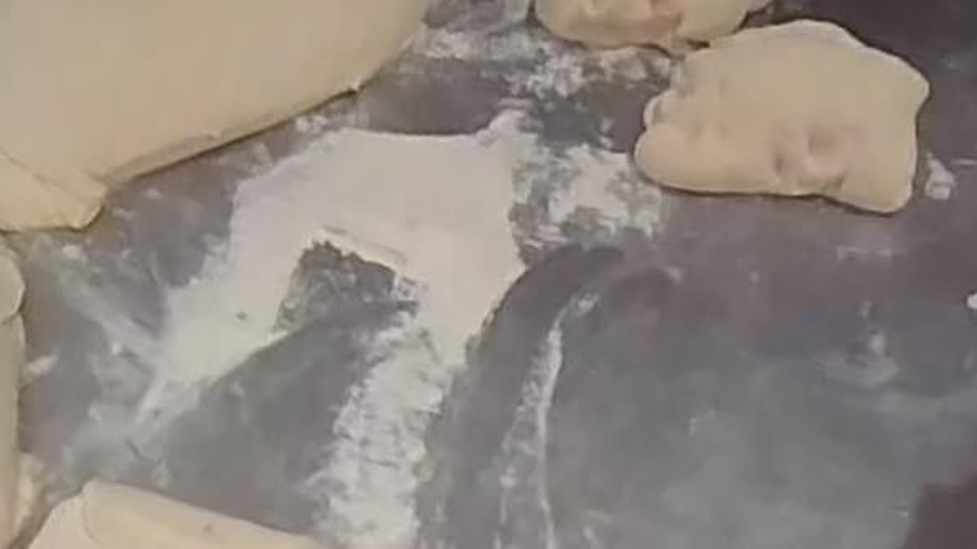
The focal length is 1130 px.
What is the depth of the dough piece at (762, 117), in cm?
64.7
